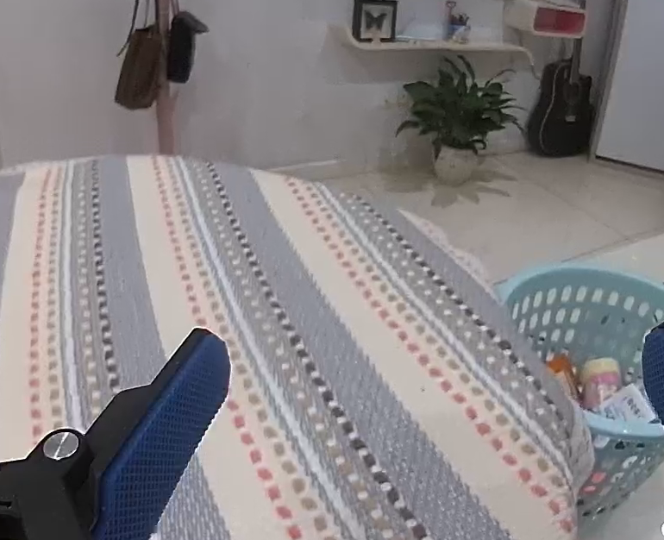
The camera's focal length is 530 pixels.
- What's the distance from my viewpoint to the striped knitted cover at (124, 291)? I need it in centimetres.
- 37.5 centimetres.
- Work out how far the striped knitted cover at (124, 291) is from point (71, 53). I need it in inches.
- 62.5 inches.
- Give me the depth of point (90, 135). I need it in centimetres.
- 174.9 centimetres.
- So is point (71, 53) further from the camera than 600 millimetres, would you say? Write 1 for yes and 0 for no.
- 1
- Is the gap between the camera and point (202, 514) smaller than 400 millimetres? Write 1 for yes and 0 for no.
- 1
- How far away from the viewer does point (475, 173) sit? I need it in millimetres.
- 2324 millimetres.
